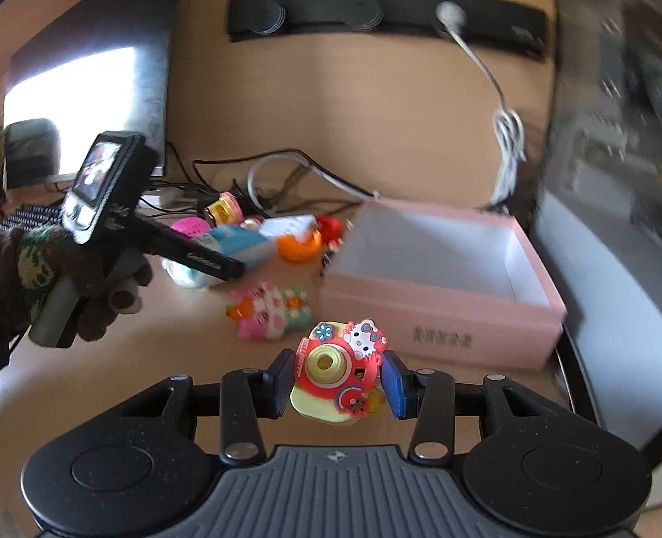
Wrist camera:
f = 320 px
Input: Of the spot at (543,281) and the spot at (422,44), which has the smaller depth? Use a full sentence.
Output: Comparing the spot at (543,281) with the spot at (422,44), the nearer to the camera is the spot at (543,281).
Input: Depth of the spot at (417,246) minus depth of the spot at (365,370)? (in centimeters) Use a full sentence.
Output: The offset in depth of the spot at (417,246) relative to the spot at (365,370) is 28.4 centimeters.
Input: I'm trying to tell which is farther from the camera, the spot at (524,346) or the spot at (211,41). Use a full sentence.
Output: Between the spot at (524,346) and the spot at (211,41), the greater distance from the camera belongs to the spot at (211,41).
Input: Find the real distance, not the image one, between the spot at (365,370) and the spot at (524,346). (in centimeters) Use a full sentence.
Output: The 3D distance between the spot at (365,370) and the spot at (524,346) comes to 18.2 centimeters.
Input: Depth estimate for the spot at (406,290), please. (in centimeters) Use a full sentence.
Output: The spot at (406,290) lies at roughly 23.3 centimeters from the camera.
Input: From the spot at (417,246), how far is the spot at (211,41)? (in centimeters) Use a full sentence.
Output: The segment joining the spot at (417,246) and the spot at (211,41) has a length of 48.5 centimeters.
